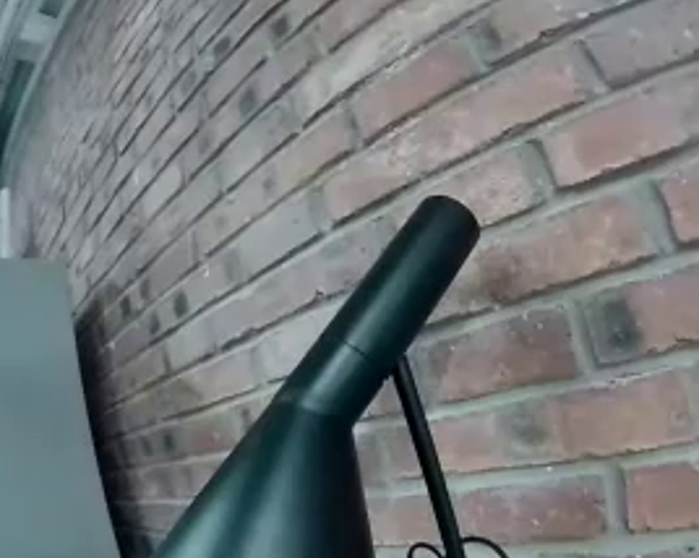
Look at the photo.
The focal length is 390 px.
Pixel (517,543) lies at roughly 23 centimeters from the camera.
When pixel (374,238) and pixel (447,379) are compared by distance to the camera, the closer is pixel (447,379).
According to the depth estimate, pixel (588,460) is 22 centimeters from the camera.
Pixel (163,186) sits 54 centimeters from the camera.
